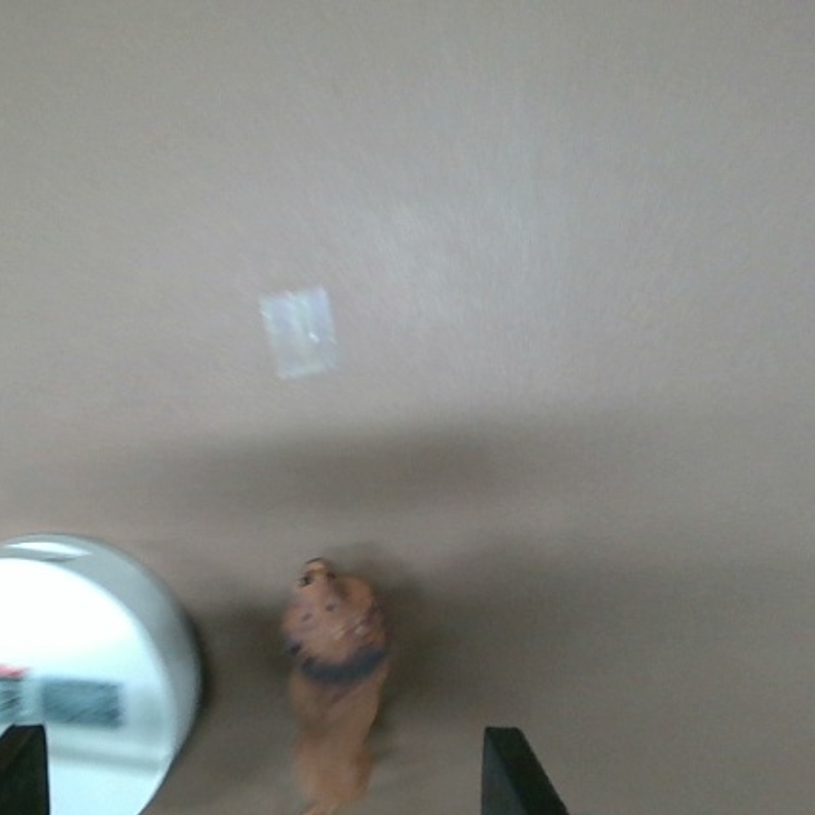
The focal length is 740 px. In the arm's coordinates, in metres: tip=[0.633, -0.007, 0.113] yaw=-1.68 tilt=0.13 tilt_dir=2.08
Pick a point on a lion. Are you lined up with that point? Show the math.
Lion: at (339, 692)
Where the gripper would land: (298, 650)
Gap right in the picture ≈ 0.012 m
Gap up in the picture ≈ -0.016 m
Picture right, in the arm's axes = (cos(yaw), sin(yaw)) = (cos(-1.68), sin(-1.68)) = (-0.109, -0.994)
Picture up, in the arm's axes = (-sin(yaw), cos(yaw)) = (0.994, -0.109)
Move = gap right * picture right + gap up * picture up = 0.012 * (-0.109, -0.994) + (-0.016) * (0.994, -0.109) = (-0.017, -0.010) m
Target = tip + move = (0.633, -0.007) + (-0.017, -0.010) = (0.616, -0.017) m
Distance to move = sqrt((-0.017)^2 + (-0.010)^2) = 0.01972 m
Lined up (within 0.02 m)? 0.01972 < 0.02, so yes
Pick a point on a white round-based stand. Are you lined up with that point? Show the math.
White round-based stand: at (33, 688)
Where the gripper would land: (298, 650)
Gap right in the picture ≈ -0.106 m
Gap up in the picture ≈ -0.036 m
Picture right, in the arm's axes = (cos(yaw), sin(yaw)) = (cos(-1.68), sin(-1.68)) = (-0.109, -0.994)
Picture up, in the arm's axes = (-sin(yaw), cos(yaw)) = (0.994, -0.109)
Move = gap right * picture right + gap up * picture up = -0.106 * (-0.109, -0.994) + (-0.036) * (0.994, -0.109) = (-0.024, 0.109) m
Target = tip + move = (0.633, -0.007) + (-0.024, 0.109) = (0.609, 0.102) m
Distance to move = sqrt((-0.024)^2 + 0.109^2) = 0.112 m
Lined up (within 0.02 m)? 0.112 >= 0.02, so no
